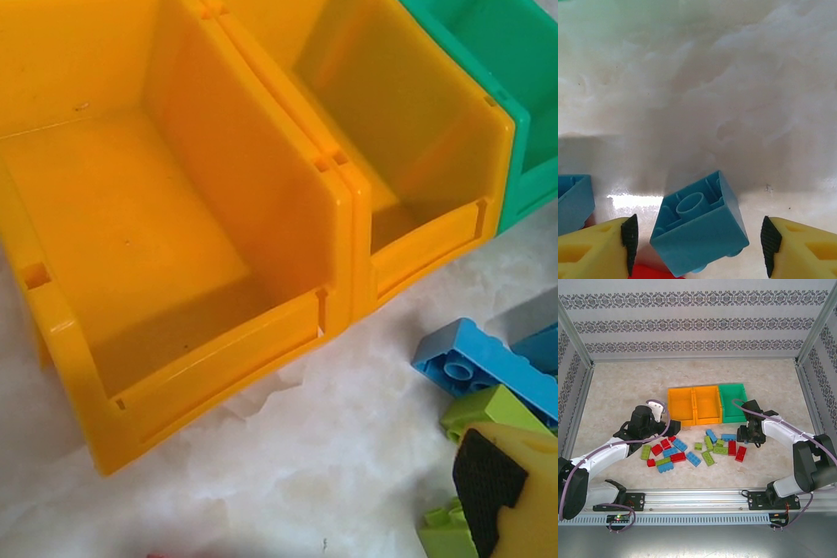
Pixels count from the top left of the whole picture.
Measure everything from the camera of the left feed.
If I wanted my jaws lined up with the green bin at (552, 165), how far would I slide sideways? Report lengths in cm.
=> right 21.2 centimeters
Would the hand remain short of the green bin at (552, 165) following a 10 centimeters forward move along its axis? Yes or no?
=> yes
